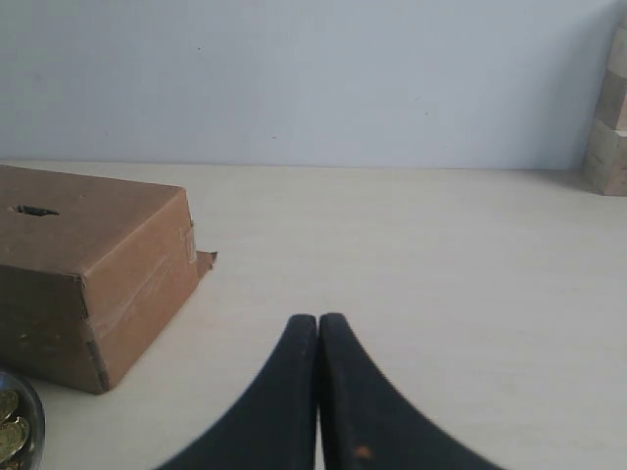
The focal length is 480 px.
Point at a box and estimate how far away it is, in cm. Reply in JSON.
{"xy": [93, 269], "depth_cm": 30.9}
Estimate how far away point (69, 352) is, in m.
0.333
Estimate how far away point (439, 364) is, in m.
0.367
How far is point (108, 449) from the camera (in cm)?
31.2
